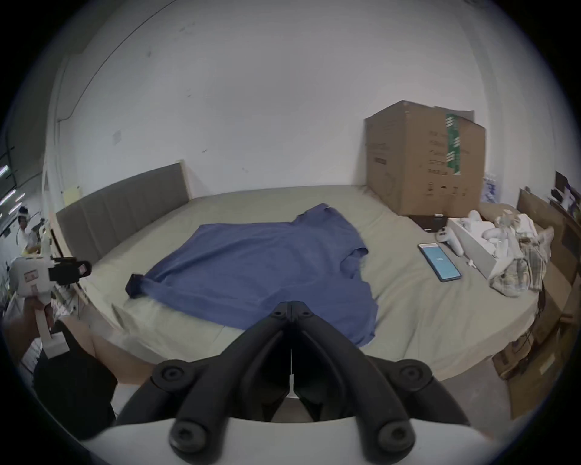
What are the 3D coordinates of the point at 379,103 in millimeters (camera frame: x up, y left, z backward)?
(932, -642, -906)

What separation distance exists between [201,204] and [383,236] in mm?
1166

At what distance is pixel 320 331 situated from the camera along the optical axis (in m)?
0.07

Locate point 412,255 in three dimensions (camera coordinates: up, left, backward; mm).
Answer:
(-65, -359, -419)

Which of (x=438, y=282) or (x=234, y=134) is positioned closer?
(x=438, y=282)

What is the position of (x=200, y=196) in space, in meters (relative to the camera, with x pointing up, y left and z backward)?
(0.340, 0.842, -1.442)

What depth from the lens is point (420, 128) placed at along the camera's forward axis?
0.48 metres

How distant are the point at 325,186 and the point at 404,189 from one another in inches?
24.81

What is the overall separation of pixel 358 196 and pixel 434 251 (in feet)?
1.94

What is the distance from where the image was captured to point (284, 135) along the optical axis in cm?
113.1

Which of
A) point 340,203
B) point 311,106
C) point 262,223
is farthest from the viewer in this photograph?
point 311,106

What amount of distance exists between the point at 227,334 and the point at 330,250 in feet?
1.11

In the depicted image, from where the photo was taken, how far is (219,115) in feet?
3.56

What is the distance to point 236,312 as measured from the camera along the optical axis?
301mm

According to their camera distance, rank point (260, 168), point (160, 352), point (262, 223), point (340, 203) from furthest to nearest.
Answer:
point (260, 168)
point (340, 203)
point (262, 223)
point (160, 352)

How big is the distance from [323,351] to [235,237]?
587mm

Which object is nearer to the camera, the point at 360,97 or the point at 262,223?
the point at 262,223

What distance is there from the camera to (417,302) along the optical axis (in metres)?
0.28

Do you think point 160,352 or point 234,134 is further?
point 234,134

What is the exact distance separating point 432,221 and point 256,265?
742mm

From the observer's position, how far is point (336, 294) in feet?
1.03

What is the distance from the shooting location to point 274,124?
3.603 feet

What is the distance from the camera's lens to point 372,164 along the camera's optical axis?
1.00 m
